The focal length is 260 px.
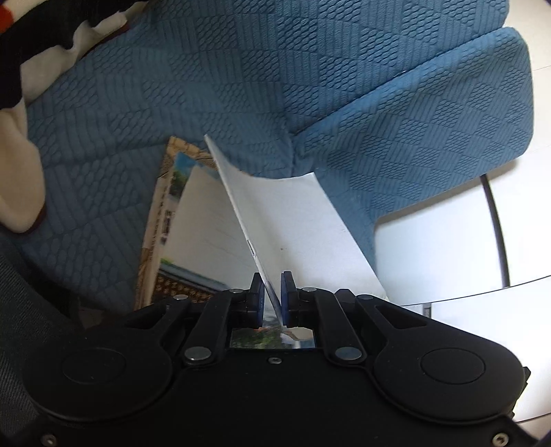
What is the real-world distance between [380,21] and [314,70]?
0.466 feet

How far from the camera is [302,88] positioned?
16.09 inches

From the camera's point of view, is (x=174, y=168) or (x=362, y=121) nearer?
(x=174, y=168)

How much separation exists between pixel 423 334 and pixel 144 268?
23.2 cm

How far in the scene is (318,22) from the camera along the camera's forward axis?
0.992 ft

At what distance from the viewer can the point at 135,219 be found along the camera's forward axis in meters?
0.233

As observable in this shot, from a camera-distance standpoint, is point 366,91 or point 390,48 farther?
point 366,91

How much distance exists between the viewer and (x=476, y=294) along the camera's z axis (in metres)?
0.493

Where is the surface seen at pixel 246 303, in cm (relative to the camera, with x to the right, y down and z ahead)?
(-1.1, 3.5, 10.2)

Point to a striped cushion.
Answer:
(21,69)

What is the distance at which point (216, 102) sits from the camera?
35.9 cm

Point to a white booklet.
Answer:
(293, 220)

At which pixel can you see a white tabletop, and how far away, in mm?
(448, 241), 600 mm

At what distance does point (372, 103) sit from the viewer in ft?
1.253

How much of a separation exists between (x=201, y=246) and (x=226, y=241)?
30 mm

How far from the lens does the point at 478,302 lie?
1.574 ft

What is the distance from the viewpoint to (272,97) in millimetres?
424

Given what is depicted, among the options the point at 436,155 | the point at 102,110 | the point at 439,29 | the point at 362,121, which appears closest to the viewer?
the point at 102,110

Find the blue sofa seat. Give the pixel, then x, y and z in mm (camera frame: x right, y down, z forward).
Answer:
[103, 172], at (-169, -45, 216)

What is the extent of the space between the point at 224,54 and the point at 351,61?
0.204 m

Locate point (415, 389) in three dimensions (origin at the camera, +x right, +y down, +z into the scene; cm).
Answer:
(3.2, 3.8, 4.1)
